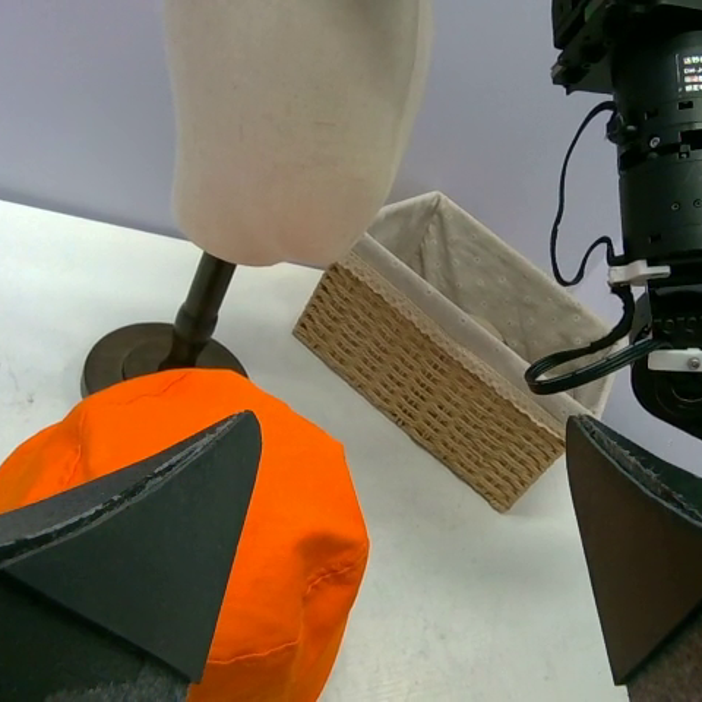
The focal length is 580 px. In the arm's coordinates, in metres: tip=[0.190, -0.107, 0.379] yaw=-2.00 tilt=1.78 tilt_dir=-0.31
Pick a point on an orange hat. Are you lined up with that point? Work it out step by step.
Orange hat: pixel (299, 563)
Spot straight below the gripper: (229, 661)
Gap right in the picture ~ 0.015 m
Gap up in the picture ~ 0.041 m
Picture right, in the arm's axes = (cos(yaw), sin(yaw)) = (cos(-2.00), sin(-2.00)) = (-0.416, -0.909)
Picture up, in the arm's axes = (-sin(yaw), cos(yaw)) = (0.909, -0.416)
Move = gap right * picture right + gap up * picture up = 0.015 * (-0.416, -0.909) + 0.041 * (0.909, -0.416) = (0.031, -0.031) m
Target = tip + move = (0.190, -0.107) + (0.031, -0.031) = (0.221, -0.138) m
Length of the move = sqrt(0.031**2 + (-0.031)**2) = 0.044 m
Lined up (within 0.02 m)? 0.044 >= 0.02, so no
